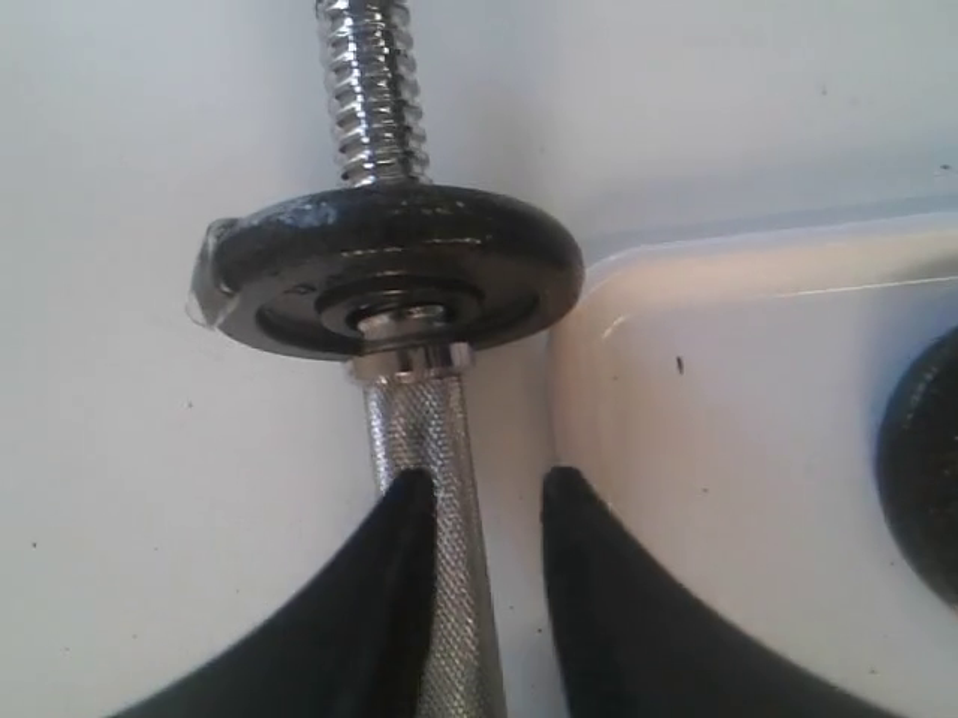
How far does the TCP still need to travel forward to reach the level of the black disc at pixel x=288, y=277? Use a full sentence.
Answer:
The fingertips would come level with the black disc at pixel x=288, y=277 after a forward move of 1.6 in.
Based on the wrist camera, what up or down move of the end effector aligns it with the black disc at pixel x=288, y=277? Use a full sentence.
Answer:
The up/down move of the end effector in its own frame that lines it up with the black disc at pixel x=288, y=277 is 1.2 in up.
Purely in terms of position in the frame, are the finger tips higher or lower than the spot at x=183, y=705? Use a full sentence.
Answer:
The finger tips are higher in the frame.
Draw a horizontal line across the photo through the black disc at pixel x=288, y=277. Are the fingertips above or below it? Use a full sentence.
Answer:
In the photo, the fingertips are below the black disc at pixel x=288, y=277.
